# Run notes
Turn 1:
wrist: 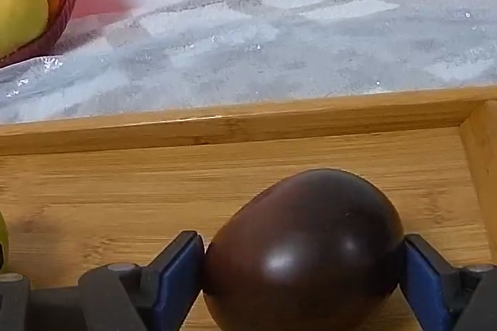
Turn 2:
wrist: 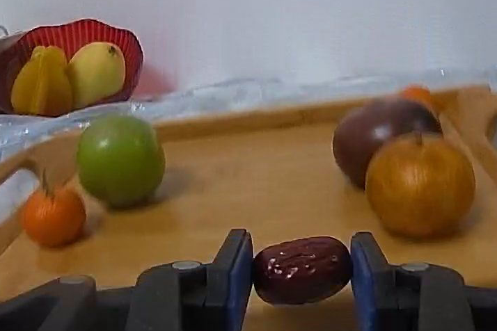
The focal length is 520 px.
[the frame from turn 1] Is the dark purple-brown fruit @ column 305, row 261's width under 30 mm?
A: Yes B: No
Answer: B
